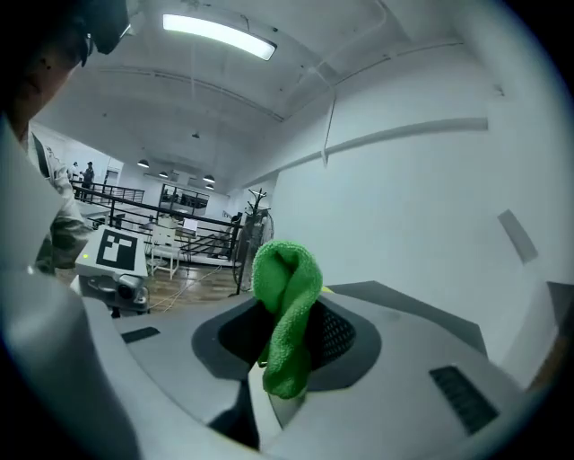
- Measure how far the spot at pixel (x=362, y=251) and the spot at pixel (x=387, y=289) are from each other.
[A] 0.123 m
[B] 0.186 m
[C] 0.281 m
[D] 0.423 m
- [D] 0.423 m
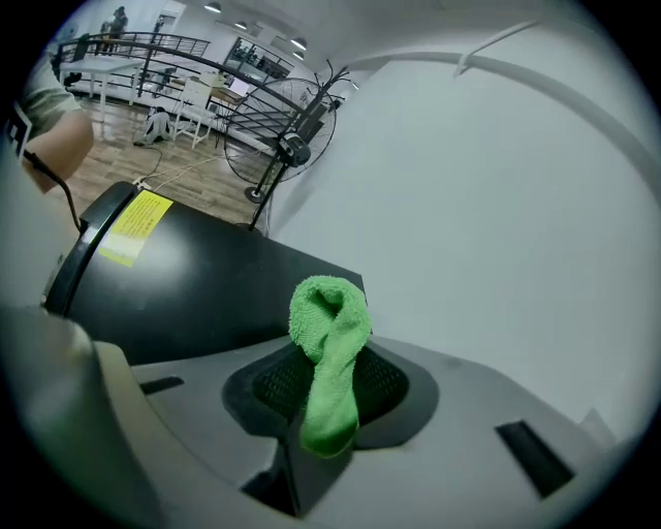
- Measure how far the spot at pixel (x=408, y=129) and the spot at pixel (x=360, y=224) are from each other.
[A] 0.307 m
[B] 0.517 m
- [B] 0.517 m
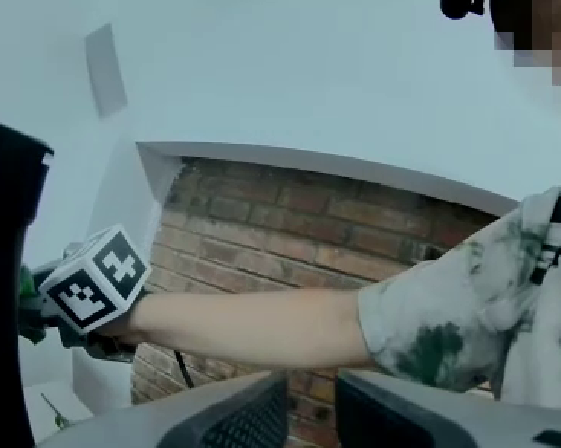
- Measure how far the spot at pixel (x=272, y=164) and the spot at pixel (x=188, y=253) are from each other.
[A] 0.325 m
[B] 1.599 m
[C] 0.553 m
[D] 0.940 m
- [A] 0.325 m
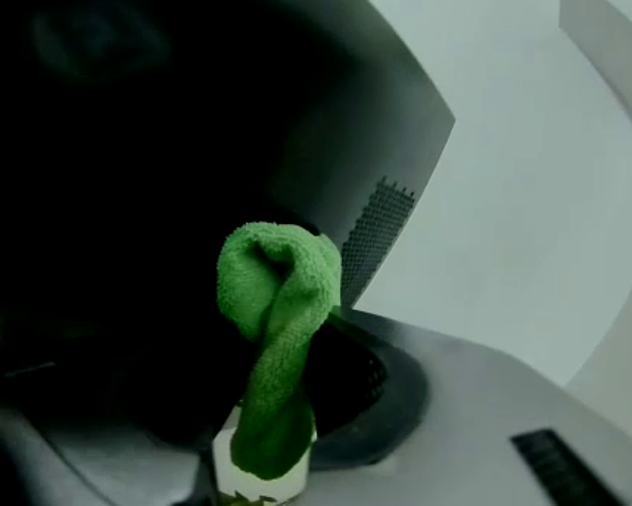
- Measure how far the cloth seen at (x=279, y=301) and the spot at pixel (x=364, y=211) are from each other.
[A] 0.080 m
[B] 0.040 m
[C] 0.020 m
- [A] 0.080 m
